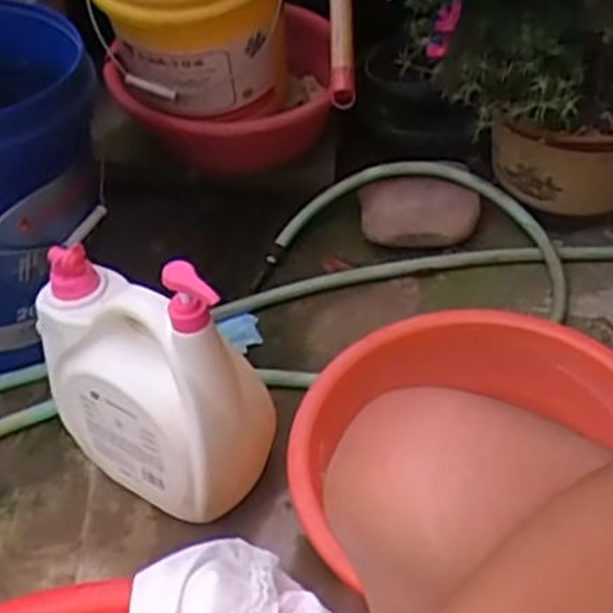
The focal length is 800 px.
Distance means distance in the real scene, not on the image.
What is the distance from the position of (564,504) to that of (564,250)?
839 mm

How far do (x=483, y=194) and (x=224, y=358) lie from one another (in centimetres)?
54.1

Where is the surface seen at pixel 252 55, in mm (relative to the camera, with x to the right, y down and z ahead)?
(-75, -349, 1109)

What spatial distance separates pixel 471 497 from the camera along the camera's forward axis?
31.1 centimetres

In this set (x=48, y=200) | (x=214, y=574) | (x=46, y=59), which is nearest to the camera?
(x=214, y=574)

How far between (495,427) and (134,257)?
102.1 cm

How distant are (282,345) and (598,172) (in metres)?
0.47

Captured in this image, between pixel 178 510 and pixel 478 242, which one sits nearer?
pixel 178 510

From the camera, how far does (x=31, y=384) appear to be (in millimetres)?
1032

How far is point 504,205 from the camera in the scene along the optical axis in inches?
44.21

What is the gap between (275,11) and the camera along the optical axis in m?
1.10

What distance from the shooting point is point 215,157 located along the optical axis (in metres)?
1.23

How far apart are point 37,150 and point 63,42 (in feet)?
0.81

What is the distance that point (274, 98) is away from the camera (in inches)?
47.50

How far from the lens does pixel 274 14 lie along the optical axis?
1100mm

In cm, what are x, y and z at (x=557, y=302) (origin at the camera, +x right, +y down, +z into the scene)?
(32.3, -0.5, 102.2)

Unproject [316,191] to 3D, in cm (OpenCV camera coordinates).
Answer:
(1.6, -18.4, 128.3)

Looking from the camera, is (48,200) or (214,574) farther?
(48,200)

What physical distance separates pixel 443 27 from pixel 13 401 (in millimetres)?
733

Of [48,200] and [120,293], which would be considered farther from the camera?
[48,200]

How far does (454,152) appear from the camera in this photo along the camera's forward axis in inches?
46.09

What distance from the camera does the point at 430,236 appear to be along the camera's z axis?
1127mm

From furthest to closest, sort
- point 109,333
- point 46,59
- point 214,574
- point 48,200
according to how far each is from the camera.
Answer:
point 46,59 → point 48,200 → point 109,333 → point 214,574
